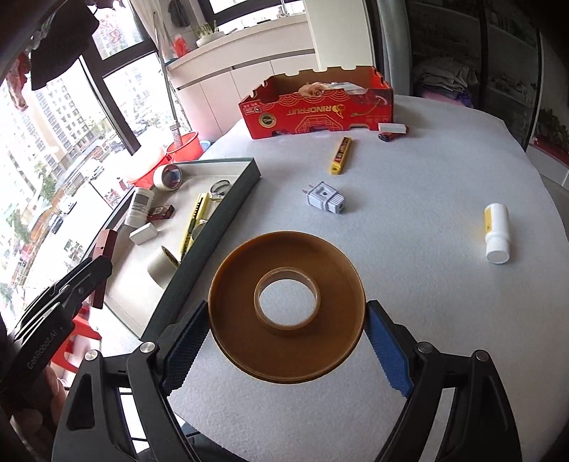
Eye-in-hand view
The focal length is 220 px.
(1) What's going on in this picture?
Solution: A black gripper holds a brown tape roll above a white table with a tray of small items, a red box and a white bottle, beside windows looking out on buildings.
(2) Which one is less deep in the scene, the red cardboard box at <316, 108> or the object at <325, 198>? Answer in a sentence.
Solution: Of the red cardboard box at <316, 108> and the object at <325, 198>, the lower depth value goes to the object at <325, 198>.
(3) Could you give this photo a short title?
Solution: Gripper over a white table
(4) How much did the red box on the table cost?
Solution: I can't tell its price from a photo.
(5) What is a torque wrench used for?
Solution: Tightening bolts to a set torque
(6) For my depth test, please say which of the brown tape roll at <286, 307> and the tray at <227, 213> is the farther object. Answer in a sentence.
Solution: Of the brown tape roll at <286, 307> and the tray at <227, 213>, the one sitting further away is the tray.
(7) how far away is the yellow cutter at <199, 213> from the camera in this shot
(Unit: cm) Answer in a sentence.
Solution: The yellow cutter at <199, 213> appears at a camera distance of 29.5 cm.
